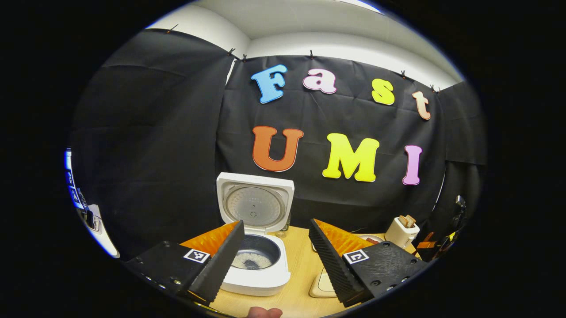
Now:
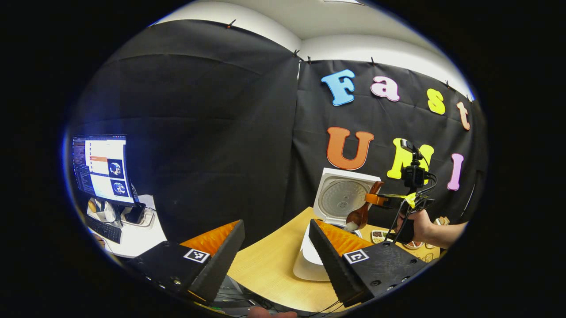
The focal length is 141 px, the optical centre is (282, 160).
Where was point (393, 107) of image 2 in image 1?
[327, 100]
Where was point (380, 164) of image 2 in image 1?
[313, 164]
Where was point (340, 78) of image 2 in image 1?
[271, 74]
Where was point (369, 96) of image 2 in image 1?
[301, 91]
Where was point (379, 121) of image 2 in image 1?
[310, 116]
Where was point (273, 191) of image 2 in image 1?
[202, 198]
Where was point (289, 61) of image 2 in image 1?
[221, 60]
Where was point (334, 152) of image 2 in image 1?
[261, 153]
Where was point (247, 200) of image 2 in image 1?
[176, 209]
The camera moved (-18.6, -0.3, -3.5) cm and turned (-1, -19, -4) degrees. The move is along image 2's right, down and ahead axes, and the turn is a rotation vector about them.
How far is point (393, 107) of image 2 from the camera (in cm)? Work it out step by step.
In image 1: (327, 100)
Lens distortion: too large to triangulate
Depth by eye: about 64.7 cm
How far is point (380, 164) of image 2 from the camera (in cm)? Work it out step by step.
In image 1: (313, 164)
Lens distortion: too large to triangulate
Depth by eye: about 71.6 cm
